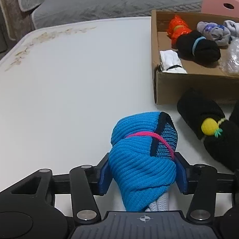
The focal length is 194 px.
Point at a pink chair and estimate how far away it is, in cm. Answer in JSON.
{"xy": [226, 6], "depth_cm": 76.3}
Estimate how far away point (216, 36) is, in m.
0.300
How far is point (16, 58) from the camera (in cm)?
33.9
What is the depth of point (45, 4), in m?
1.002
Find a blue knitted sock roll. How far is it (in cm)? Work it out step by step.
Pixel: (142, 158)
Opposite edges: (108, 159), (174, 162)
Size in the image = √((174 - 108)² + (162 - 159)²) = 66 px
True size ≈ 4.2 cm
Depth = focal length × true size / size in the image = 194 × 4.2 / 66 = 12.3 cm
